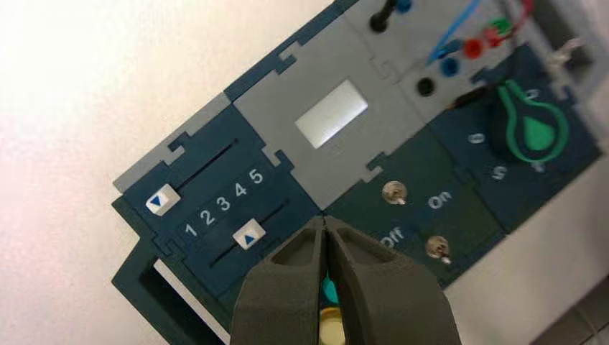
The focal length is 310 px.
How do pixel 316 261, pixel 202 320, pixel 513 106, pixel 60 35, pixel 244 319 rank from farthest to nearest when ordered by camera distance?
pixel 60 35 → pixel 202 320 → pixel 513 106 → pixel 316 261 → pixel 244 319

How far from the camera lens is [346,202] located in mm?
225

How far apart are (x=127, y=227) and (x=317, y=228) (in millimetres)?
254

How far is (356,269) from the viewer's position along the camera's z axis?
86 mm

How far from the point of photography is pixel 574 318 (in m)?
0.343

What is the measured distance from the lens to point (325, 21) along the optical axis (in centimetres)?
21.5

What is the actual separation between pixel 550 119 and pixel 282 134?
0.184 meters

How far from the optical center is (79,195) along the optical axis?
29.4cm

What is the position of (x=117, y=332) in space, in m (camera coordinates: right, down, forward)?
(-0.185, 0.157, 0.306)

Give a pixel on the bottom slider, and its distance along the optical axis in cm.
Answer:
(248, 238), 21.7 cm

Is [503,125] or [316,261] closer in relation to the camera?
[316,261]

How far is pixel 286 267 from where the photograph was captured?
8.7 cm

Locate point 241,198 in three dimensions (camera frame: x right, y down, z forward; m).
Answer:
(-0.044, 0.017, 0.219)

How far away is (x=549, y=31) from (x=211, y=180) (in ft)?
0.885

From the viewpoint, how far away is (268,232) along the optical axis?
0.222 m

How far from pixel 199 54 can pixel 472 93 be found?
0.238m

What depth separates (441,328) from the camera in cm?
7.0

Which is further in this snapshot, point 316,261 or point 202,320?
point 202,320
